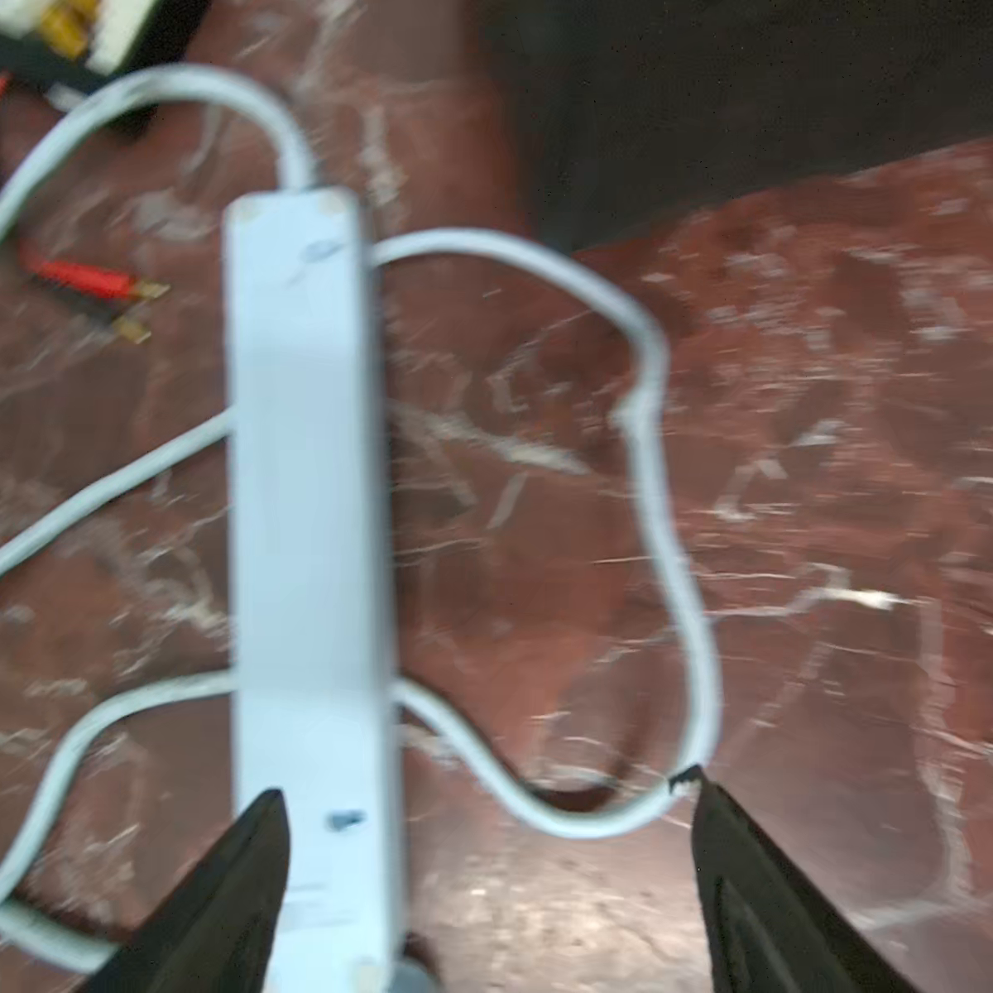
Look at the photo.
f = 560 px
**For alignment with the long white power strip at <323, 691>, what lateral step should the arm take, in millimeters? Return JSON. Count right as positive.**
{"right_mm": -49}

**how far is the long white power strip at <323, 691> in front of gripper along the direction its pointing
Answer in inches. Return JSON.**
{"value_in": 2.3}

